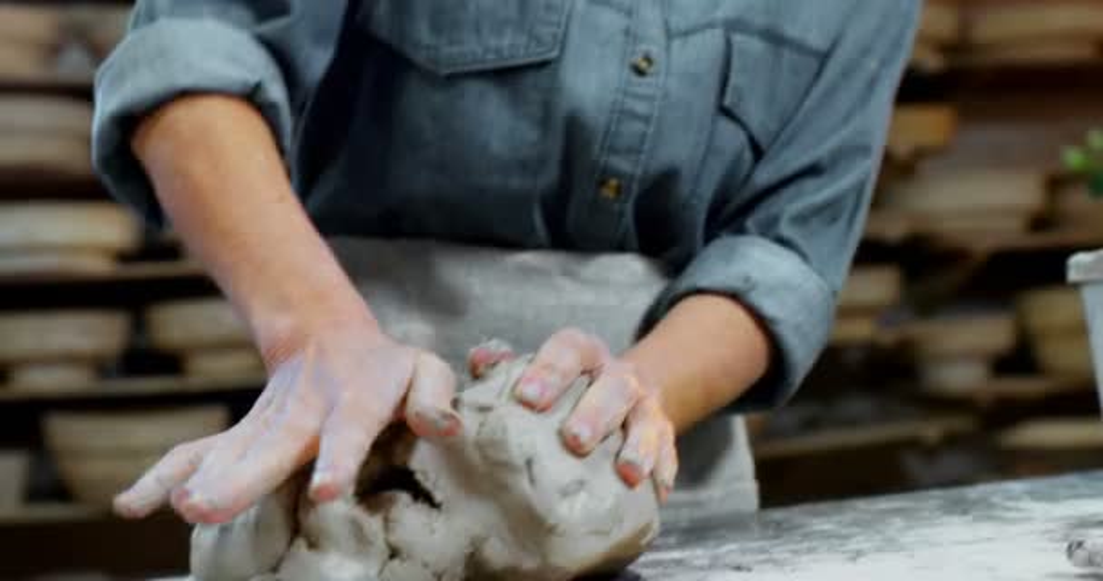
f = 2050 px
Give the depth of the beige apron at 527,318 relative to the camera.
64.9 in
